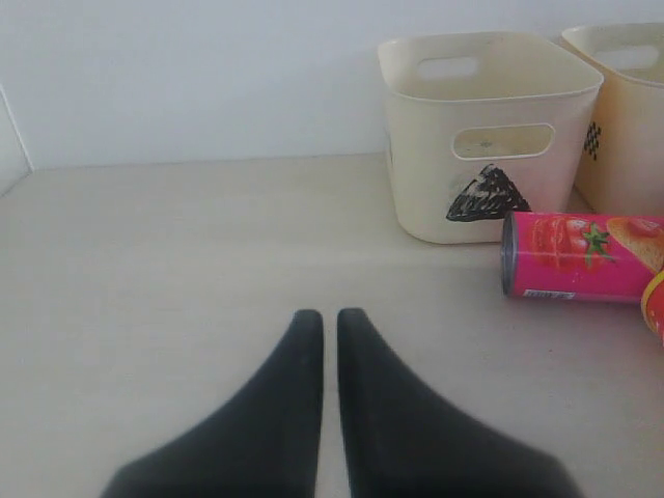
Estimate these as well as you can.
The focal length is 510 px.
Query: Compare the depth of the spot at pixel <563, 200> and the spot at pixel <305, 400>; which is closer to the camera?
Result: spot at pixel <305, 400>
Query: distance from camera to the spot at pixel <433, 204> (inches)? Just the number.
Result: 18.2
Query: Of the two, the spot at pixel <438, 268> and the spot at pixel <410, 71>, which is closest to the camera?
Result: spot at pixel <438, 268>
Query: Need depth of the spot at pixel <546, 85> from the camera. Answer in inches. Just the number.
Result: 21.3
